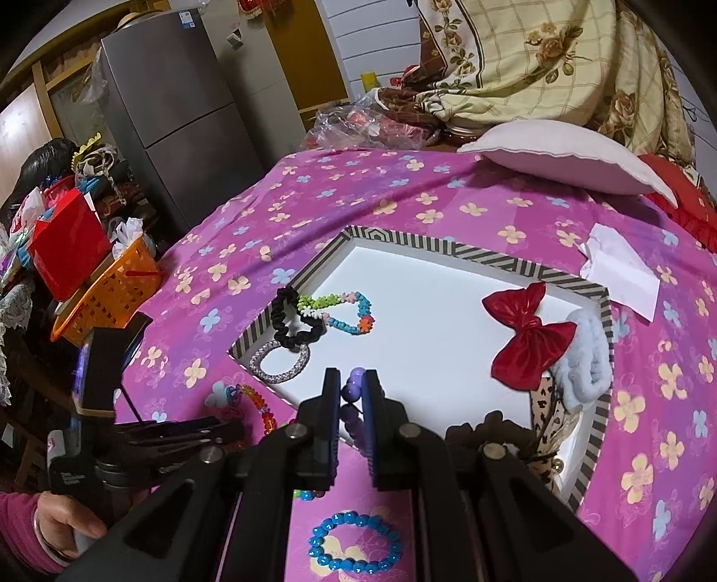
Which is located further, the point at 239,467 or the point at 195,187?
the point at 195,187

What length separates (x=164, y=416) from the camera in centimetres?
27.0

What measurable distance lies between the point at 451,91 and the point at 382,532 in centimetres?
100.0

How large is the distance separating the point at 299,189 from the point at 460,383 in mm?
567

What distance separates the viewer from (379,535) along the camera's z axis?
14.7 centimetres

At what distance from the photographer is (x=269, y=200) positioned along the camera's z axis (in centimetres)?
61.9

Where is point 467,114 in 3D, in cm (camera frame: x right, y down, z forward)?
(34.2, -54.1, 58.1)

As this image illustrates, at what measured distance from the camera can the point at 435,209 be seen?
0.402 m

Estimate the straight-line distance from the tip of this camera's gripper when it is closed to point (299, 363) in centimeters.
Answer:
14.4

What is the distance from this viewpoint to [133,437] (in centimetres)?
14.6

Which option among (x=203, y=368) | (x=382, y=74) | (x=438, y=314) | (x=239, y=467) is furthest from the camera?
(x=382, y=74)

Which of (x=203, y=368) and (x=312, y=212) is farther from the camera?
(x=312, y=212)

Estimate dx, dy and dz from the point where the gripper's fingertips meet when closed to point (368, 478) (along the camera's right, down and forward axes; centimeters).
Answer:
(1.6, 9.6, 5.2)

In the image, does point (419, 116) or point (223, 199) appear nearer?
point (419, 116)

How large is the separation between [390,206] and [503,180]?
0.760 ft

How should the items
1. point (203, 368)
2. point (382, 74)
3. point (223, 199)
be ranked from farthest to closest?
1. point (223, 199)
2. point (382, 74)
3. point (203, 368)

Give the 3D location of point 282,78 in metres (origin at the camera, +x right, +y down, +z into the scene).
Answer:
(-0.349, -1.243, 1.080)

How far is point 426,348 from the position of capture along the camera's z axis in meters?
0.245

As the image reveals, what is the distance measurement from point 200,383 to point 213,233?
436 mm

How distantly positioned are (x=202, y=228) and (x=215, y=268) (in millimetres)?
312

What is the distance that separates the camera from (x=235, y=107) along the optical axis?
1.053 m

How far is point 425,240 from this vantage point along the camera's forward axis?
302mm

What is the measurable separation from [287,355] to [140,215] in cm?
118.8

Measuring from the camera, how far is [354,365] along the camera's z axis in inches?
10.04

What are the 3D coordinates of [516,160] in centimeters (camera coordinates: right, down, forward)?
(28.1, -24.2, 34.3)

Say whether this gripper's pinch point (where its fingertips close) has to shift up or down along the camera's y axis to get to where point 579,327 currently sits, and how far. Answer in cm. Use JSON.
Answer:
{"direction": "up", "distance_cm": 1.9}

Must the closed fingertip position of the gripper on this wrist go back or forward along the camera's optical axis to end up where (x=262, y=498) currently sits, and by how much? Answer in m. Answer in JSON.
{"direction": "back", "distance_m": 0.080}
